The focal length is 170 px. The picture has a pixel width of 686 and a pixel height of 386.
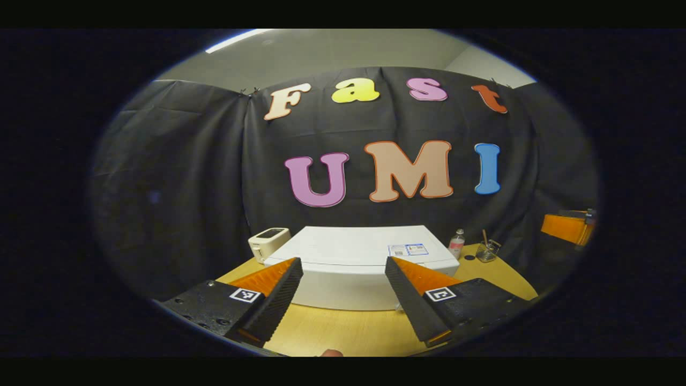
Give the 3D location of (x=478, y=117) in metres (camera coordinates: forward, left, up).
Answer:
(0.478, -0.570, 0.377)

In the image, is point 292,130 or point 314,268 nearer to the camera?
point 314,268

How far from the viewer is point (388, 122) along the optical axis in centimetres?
66.4

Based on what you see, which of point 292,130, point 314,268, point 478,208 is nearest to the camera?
point 314,268

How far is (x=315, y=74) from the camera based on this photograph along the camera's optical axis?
2.300 ft

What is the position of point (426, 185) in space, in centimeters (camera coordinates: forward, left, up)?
(65.1, -34.5, 4.6)

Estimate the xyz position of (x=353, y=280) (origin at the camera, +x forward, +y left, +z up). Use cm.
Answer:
(30.3, -2.0, -19.2)

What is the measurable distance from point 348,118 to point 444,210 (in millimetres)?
623

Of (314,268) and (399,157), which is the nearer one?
(314,268)

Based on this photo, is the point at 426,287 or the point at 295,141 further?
the point at 295,141

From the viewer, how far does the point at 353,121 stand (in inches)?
26.88

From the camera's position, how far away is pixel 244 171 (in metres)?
0.844

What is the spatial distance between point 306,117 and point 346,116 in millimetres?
191

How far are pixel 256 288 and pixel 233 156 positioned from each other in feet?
3.279

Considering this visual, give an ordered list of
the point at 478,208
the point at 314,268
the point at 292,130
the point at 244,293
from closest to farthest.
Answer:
the point at 244,293 → the point at 314,268 → the point at 478,208 → the point at 292,130

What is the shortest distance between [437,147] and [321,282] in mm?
702

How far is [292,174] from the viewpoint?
0.761 m

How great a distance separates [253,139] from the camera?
813mm

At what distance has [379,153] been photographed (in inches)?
26.34

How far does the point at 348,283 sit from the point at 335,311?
0.447 feet

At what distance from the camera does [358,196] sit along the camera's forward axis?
701 millimetres

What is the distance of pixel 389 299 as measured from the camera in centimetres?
30.4

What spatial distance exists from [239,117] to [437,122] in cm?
110.6
